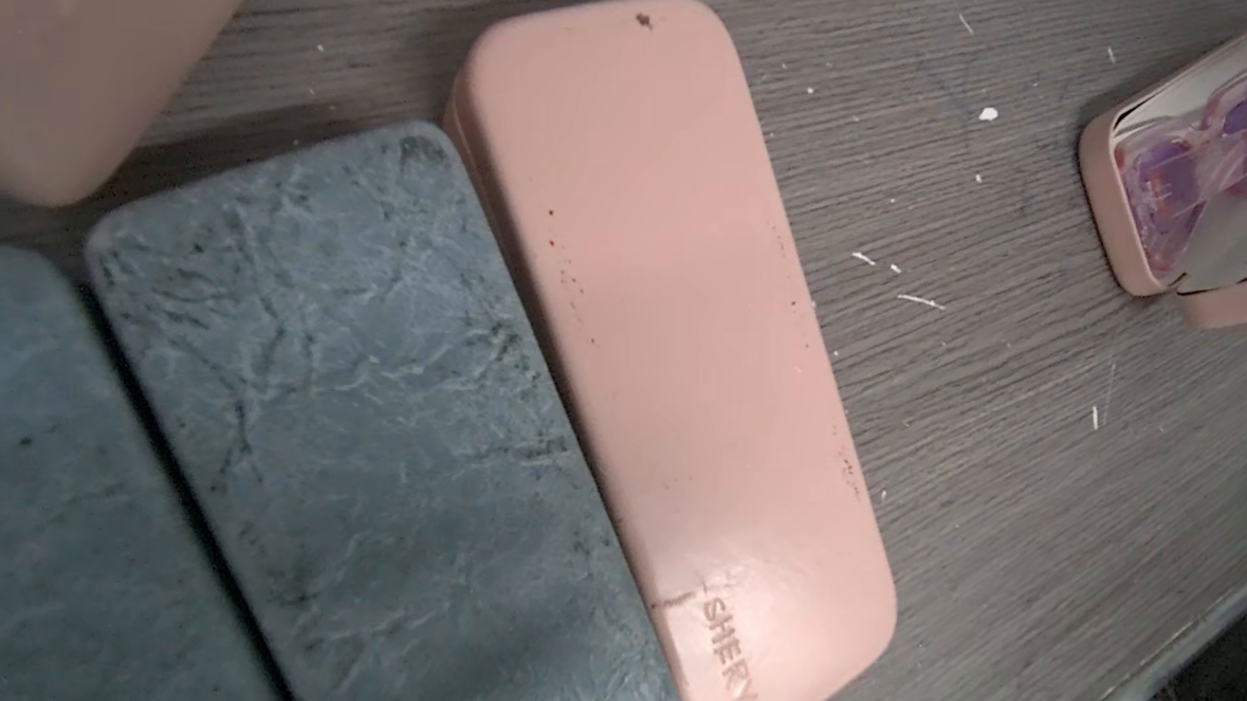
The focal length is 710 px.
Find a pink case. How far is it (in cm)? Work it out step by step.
Position in the image: (605, 131)
Endpoints: (559, 11), (839, 689)
Apparent span = √((839 - 559)² + (689 - 11)²) = 734 px
Actual span ≈ 15.8 cm
Distance = focal length · actual span / apparent span = 710 · 15.8 / 734 = 15.3 cm
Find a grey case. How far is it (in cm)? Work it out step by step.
Position in the image: (309, 298)
Endpoints: (269, 643), (595, 486)
Apparent span = √((595 - 269)² + (643 - 486)²) = 362 px
Actual span ≈ 6.3 cm
Distance = focal length · actual span / apparent span = 710 · 6.3 / 362 = 12.4 cm
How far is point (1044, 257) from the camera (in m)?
0.264
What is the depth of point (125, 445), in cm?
11.0
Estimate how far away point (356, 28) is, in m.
0.160
